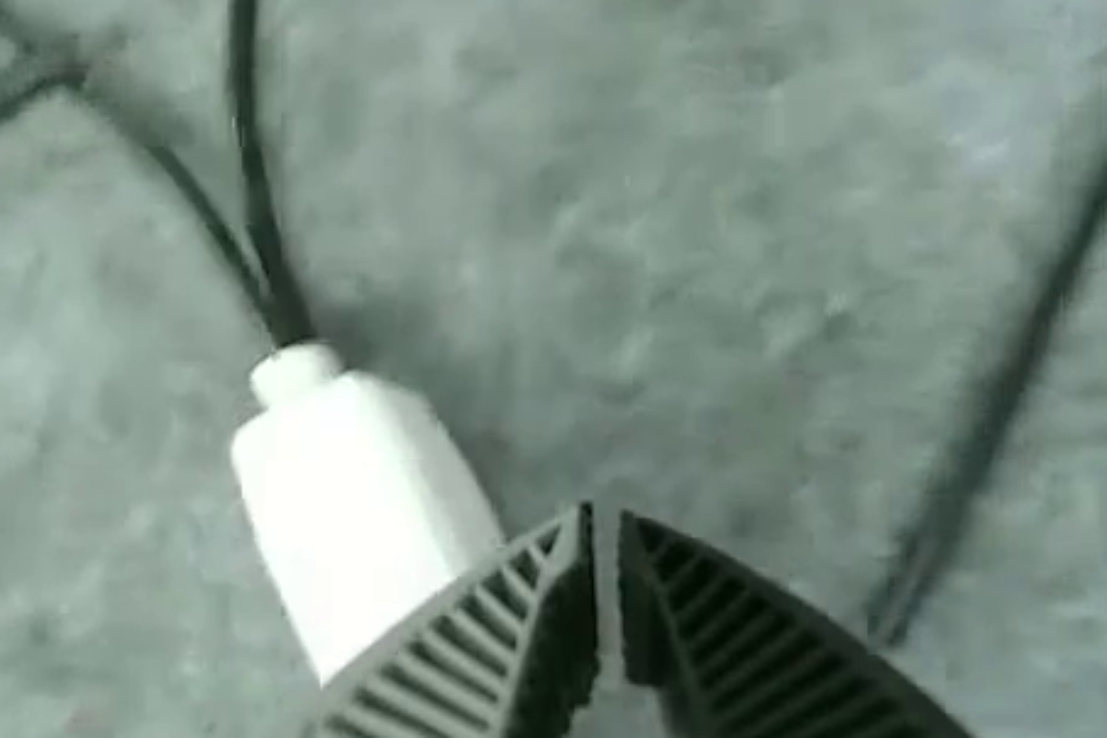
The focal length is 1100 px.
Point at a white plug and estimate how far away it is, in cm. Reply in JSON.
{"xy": [372, 514], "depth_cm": 13.2}
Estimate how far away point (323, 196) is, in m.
0.155
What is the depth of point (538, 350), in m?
0.156
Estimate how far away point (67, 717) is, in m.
0.144
